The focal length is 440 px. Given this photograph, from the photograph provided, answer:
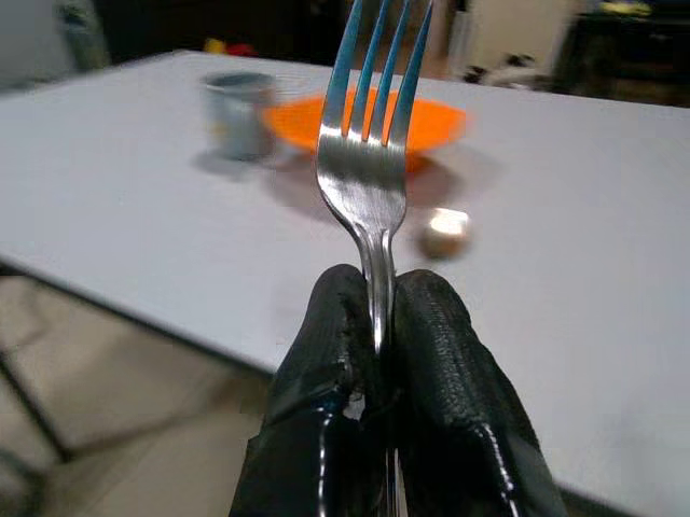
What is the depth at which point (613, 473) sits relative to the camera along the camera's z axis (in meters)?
0.205

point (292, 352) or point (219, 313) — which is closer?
point (292, 352)

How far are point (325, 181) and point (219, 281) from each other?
0.217 metres

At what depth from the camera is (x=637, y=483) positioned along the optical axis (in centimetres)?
20.2

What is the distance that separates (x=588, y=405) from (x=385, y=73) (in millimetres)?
209

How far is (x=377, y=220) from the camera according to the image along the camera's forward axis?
114mm

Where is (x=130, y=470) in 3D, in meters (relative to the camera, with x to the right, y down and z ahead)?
(-0.422, 0.420, 0.863)

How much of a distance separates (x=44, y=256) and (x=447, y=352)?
0.363 meters

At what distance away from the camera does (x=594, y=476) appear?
20.3cm

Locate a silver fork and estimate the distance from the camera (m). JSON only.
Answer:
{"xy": [369, 162], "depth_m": 0.120}

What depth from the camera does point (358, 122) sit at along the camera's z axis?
12.2cm

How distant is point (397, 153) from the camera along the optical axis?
0.122 metres

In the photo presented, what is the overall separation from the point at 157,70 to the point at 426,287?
0.933 meters

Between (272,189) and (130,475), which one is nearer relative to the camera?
(272,189)

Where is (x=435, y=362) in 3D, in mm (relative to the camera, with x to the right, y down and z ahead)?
(14, 16, 66)

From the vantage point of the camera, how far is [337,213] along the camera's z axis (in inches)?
4.43

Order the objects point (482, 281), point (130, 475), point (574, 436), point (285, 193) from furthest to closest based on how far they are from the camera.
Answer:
point (130, 475)
point (285, 193)
point (482, 281)
point (574, 436)

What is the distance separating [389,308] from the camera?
0.298ft
